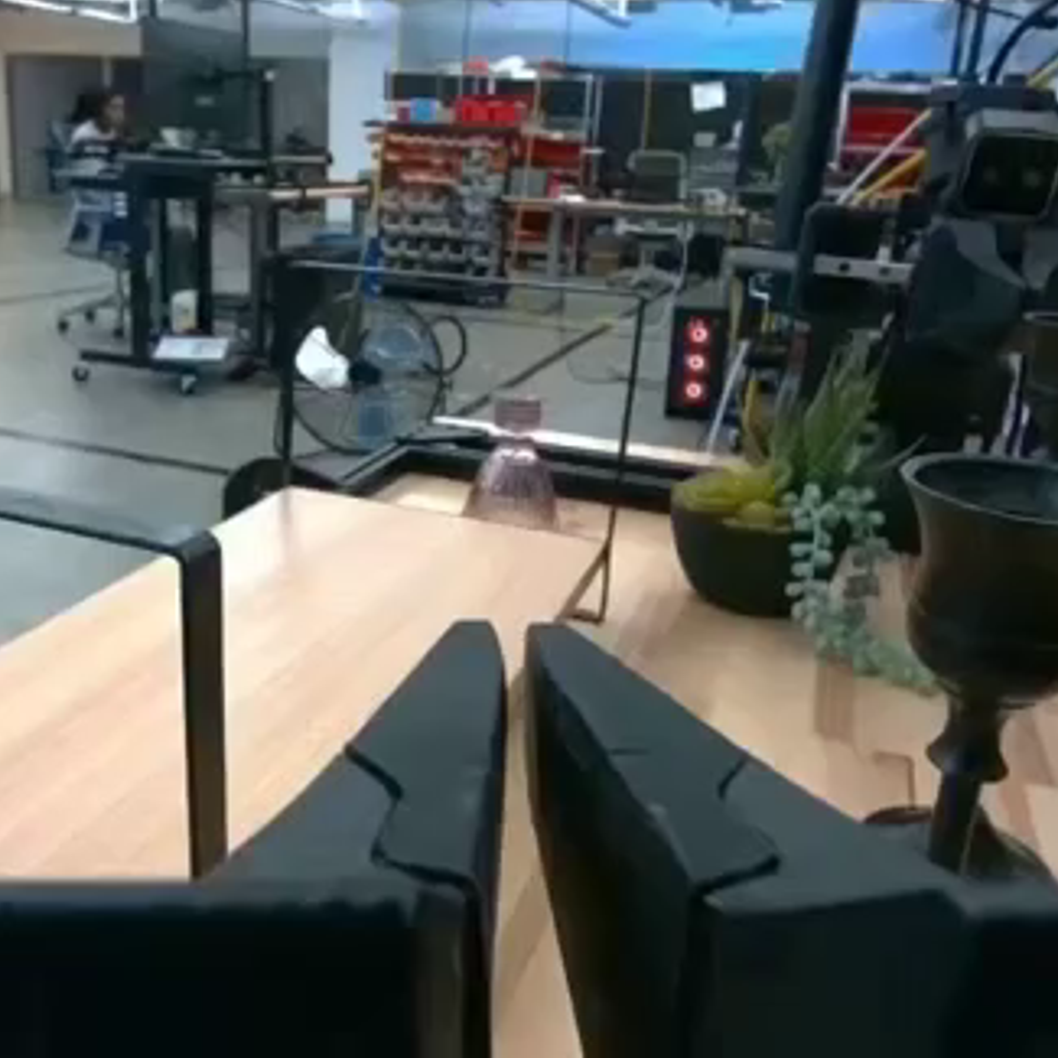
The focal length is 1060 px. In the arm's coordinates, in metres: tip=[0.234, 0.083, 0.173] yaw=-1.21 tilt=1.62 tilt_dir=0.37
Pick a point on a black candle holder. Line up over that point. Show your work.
Black candle holder: pixel (1030, 525)
Where the gripper would land: below the picture
Error right in the picture ≈ 0.162 m
Error up in the picture ≈ 0.180 m
Picture right, in the arm's axes = (cos(yaw), sin(yaw)) = (cos(-1.21), sin(-1.21)) = (0.353, -0.936)
Picture up, in the arm's axes = (-sin(yaw), cos(yaw)) = (0.936, 0.353)
Move = error right × picture right + error up × picture up = 0.162 × (0.353, -0.936) + 0.180 × (0.936, 0.353) = (0.226, -0.088) m
New position = tip + move = (0.234, 0.083) + (0.226, -0.088) = (0.460, -0.005) m
Length of the move = √(0.226² + (-0.088)²) = 0.243 m
Already lined up (within 0.02 m)? 0.243 ≥ 0.02, so no
